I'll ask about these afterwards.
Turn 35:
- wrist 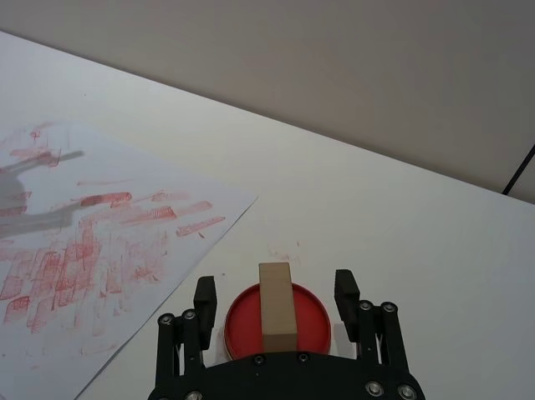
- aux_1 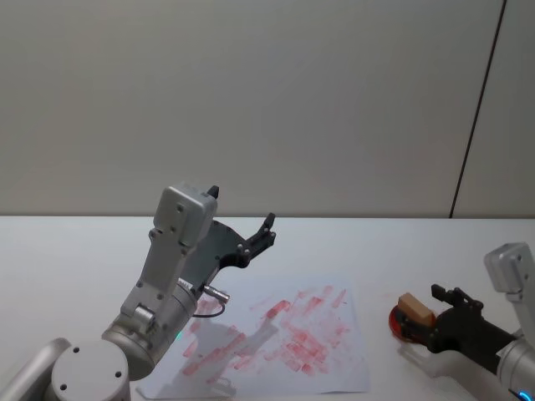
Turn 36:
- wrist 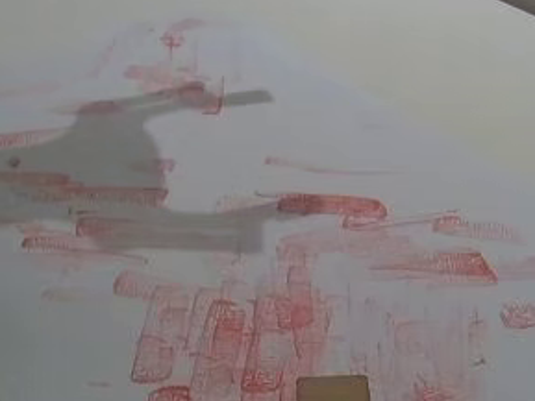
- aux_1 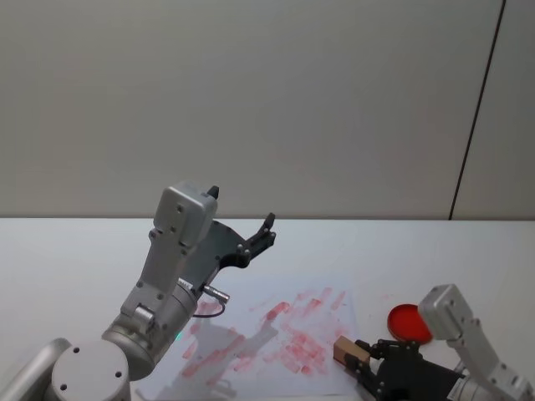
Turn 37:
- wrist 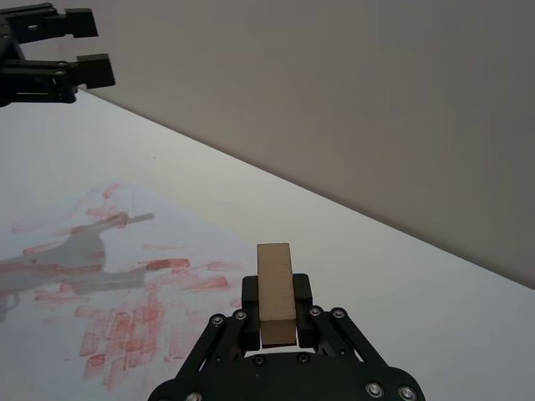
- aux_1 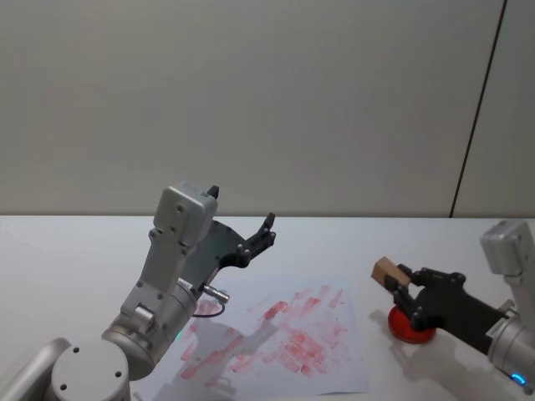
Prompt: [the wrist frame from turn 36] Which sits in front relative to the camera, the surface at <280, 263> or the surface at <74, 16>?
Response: It looks like the surface at <280, 263> is nearer.

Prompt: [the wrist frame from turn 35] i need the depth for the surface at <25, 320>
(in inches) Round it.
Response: Depth: 8 inches.

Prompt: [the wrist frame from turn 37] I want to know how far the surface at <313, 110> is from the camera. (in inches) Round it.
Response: Maybe 16 inches.

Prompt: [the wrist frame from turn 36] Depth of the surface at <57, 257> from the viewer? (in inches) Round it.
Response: Estimated at 10 inches.

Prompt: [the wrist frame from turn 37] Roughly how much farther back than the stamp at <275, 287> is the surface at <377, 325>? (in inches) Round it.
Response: 5 inches behind.

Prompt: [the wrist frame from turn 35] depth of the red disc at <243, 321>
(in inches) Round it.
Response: Close to 8 inches.

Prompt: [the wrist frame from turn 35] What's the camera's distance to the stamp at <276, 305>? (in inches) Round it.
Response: Somewhere near 6 inches.

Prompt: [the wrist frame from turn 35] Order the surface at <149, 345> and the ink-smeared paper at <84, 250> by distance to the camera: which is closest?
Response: The surface at <149, 345> is in front.

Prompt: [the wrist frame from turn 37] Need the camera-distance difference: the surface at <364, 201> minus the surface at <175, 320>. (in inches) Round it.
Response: Approximately 6 inches.

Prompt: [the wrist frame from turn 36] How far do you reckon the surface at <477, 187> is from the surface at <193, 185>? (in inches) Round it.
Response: About 4 inches, straight-line.

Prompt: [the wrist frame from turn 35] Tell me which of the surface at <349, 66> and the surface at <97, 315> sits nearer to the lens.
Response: It looks like the surface at <97, 315> is nearer.

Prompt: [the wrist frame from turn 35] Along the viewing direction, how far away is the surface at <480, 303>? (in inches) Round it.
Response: Close to 9 inches.

